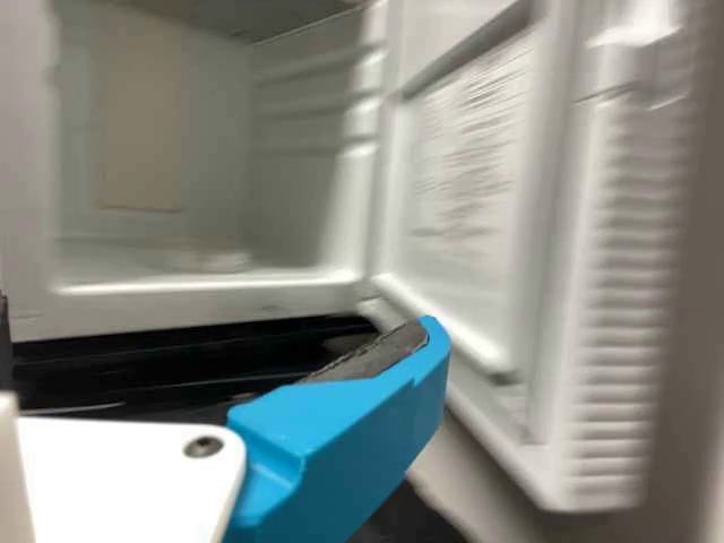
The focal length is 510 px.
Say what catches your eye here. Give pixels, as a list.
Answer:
- door (454,205)

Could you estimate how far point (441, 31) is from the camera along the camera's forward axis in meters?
0.303

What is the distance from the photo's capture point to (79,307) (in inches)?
13.37

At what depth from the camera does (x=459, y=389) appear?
25.4 centimetres

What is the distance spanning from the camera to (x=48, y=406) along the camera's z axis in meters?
0.345

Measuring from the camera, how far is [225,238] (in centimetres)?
59.3

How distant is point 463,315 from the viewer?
0.268m

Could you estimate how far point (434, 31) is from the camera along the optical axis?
314 mm

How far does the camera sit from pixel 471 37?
0.869ft
